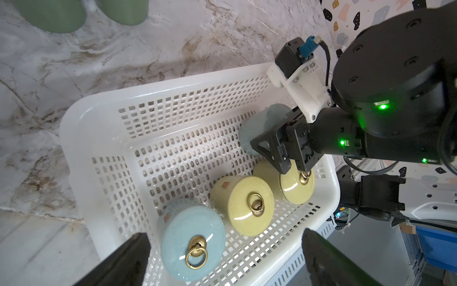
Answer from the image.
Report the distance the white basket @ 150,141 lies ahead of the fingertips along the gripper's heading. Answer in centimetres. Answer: 17.4 centimetres
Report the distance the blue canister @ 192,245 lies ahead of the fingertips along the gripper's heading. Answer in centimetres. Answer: 5.3 centimetres
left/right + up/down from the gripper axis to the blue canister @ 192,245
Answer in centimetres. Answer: left: 3.7 centimetres, then down: 8.6 centimetres
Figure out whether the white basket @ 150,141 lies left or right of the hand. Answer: left
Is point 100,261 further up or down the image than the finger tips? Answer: down
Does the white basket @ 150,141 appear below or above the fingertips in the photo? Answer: above
